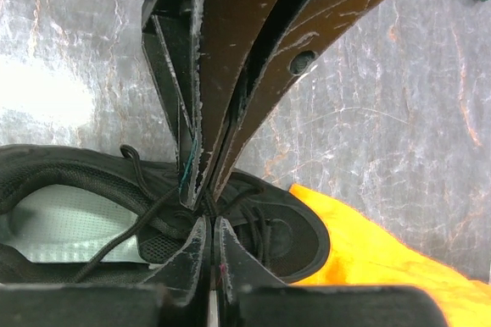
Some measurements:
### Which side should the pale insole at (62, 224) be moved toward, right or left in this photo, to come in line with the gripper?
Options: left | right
right

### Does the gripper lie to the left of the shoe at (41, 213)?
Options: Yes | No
No

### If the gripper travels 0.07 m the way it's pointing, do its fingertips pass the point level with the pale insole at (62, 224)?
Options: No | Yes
Yes

